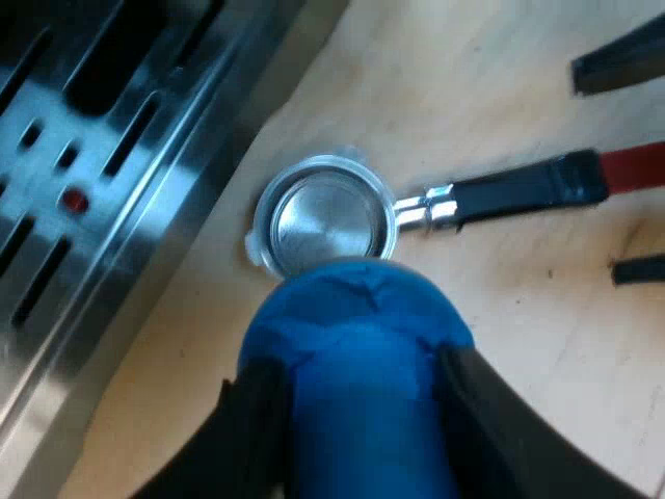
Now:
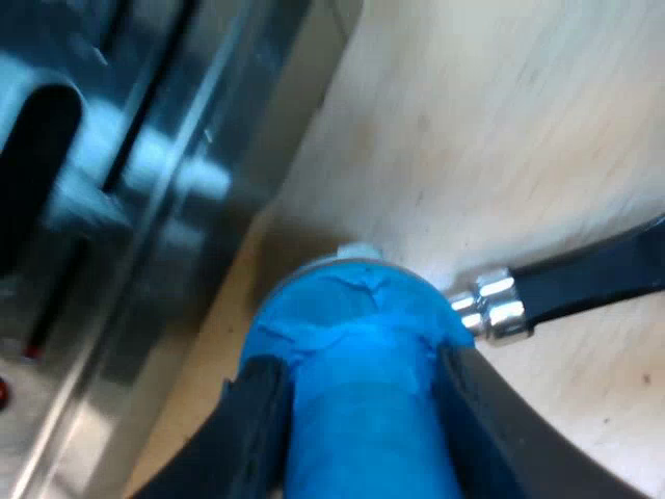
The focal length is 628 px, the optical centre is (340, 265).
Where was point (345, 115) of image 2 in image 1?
[339, 59]
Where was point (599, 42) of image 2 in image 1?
[524, 29]
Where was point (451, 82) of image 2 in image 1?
[418, 45]
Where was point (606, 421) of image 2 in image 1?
[517, 302]
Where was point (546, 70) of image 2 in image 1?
[486, 44]
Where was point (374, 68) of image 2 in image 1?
[363, 28]
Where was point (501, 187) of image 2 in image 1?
[449, 123]
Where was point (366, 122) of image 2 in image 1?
[354, 65]
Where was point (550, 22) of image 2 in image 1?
[490, 11]
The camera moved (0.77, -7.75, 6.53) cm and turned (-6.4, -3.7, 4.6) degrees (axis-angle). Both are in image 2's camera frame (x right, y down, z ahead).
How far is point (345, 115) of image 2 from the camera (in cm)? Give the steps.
Same point in image 1: (339, 59)
Lens distortion: small
Corrected for the turn = (339, 59) rotated by (6.4, 3.7, -4.6) degrees = (360, -23)
Parallax in y = -23 - 115 = -138 px
Pixels from centre = -23 - 265 = -288 px
Depth = (focal length * move down - pixels from centre * move ahead) / parallax = (628 * (-7.75) - (-288) * 6.53) / (-138) = (-4867 - (-1880.64)) / (-138) = -2986.36 / (-138) = 21.6 cm
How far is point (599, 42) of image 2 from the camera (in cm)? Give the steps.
Same point in image 1: (524, 29)
Lens distortion: small
Corrected for the turn = (524, 29) rotated by (6.4, 3.7, -4.6) degrees = (556, -78)
Parallax in y = -78 - 42 = -120 px
Pixels from centre = -78 - 265 = -343 px
Depth = (focal length * move down - pixels from centre * move ahead) / parallax = (628 * (-7.75) - (-343) * 6.53) / (-120) = (-4867 - (-2239.79)) / (-120) = -2627.21 / (-120) = 21.9 cm
